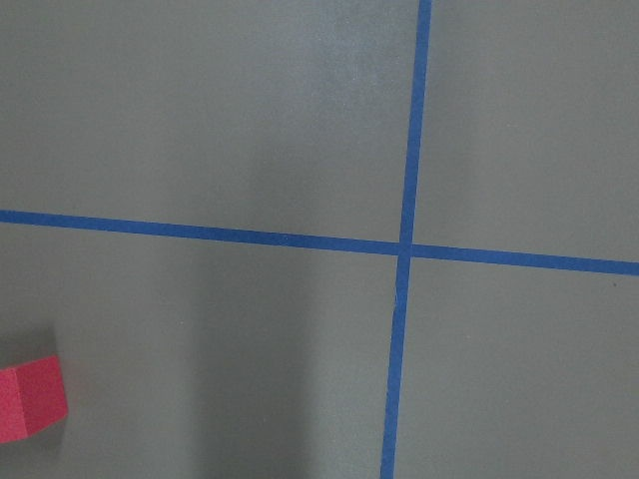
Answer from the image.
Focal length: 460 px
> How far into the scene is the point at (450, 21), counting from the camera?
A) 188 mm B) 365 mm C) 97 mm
B)
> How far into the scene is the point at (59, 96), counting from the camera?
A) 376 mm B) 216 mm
A)
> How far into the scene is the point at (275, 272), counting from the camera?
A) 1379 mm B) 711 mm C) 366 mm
C)
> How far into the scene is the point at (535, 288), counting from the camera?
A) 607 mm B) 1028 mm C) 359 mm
C)
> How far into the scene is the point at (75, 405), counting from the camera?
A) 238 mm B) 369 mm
B)
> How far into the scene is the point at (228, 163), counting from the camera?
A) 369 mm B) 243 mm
A)
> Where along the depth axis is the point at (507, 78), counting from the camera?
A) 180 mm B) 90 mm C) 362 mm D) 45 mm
C)
